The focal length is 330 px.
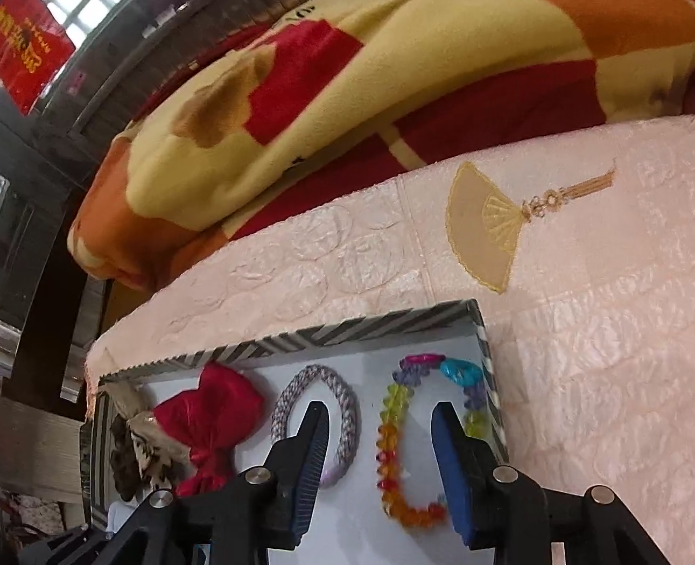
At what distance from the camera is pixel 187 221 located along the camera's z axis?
222 millimetres

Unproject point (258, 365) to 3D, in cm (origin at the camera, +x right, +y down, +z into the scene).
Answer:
(-5.3, 4.8, 18.8)

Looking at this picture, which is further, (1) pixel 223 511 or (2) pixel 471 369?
(2) pixel 471 369

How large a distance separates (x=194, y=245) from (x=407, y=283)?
0.588ft

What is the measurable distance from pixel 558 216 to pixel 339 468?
0.567 feet

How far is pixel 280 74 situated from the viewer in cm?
17.3

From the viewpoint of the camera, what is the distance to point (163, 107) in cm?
26.7

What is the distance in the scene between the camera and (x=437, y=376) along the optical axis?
14.5 cm

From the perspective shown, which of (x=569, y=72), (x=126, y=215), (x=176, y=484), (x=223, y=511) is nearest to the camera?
(x=223, y=511)

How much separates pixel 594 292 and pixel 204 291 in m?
0.24

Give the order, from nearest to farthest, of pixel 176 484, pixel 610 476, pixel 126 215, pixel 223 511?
pixel 223 511 < pixel 610 476 < pixel 176 484 < pixel 126 215

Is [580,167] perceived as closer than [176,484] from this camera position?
Yes

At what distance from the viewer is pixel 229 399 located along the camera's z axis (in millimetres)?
169

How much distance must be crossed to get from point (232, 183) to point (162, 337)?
0.469 feet

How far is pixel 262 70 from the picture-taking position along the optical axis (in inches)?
6.89

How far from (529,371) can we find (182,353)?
0.24 meters

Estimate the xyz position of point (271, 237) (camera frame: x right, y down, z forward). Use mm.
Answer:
(-48, -29, 205)

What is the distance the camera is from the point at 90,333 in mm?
431

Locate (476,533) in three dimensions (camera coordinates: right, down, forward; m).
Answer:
(0.028, 0.055, 0.054)

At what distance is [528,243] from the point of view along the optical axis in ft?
0.50

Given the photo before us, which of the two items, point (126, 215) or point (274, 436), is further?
point (126, 215)

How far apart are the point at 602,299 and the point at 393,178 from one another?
5.20 inches

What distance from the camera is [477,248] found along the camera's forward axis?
16.3cm
